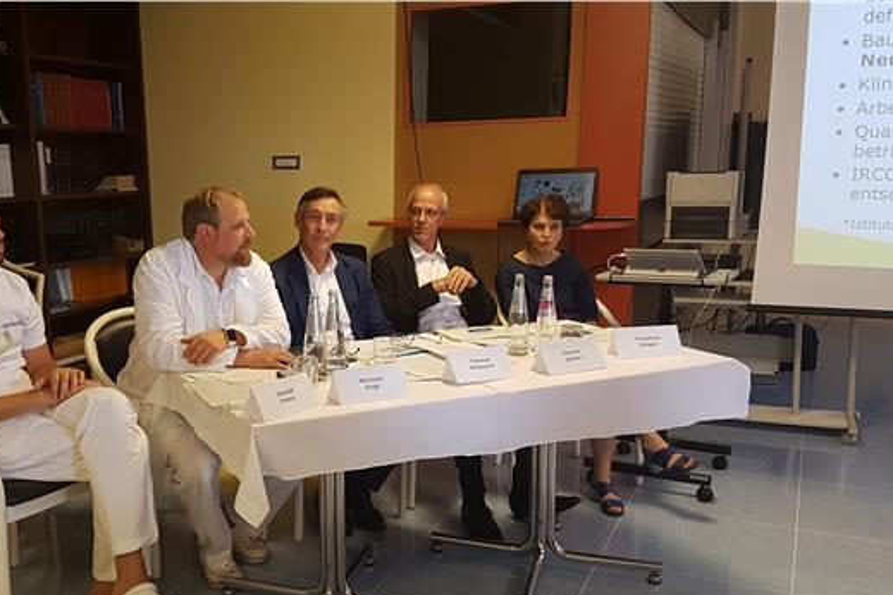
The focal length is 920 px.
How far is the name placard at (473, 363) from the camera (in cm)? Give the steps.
Opposite edges: (444, 365), (510, 365)
Physical size ≈ 16.9 cm
Apparent size = 510 - 444 = 66 px
Depth = focal length × physical size / apparent size = 920 × 16.9 / 66 = 235.6 cm
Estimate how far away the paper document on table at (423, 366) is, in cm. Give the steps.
Opposite edges: (398, 361), (443, 361)
Physical size ≈ 12.3 cm
Apparent size = 443 - 398 = 45 px
Depth = focal length × physical size / apparent size = 920 × 12.3 / 45 = 251.5 cm
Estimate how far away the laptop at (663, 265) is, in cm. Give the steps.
Opposite edges: (624, 263), (704, 265)
Physical size ≈ 35.7 cm
Apparent size = √((704 - 624)² + (265 - 263)²) = 80 px
Depth = focal length × physical size / apparent size = 920 × 35.7 / 80 = 410.6 cm
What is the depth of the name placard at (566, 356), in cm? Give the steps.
Opposite edges: (533, 365), (605, 355)
Physical size ≈ 19.2 cm
Apparent size = √((605 - 533)² + (365 - 355)²) = 73 px
Depth = focal length × physical size / apparent size = 920 × 19.2 / 73 = 242.0 cm
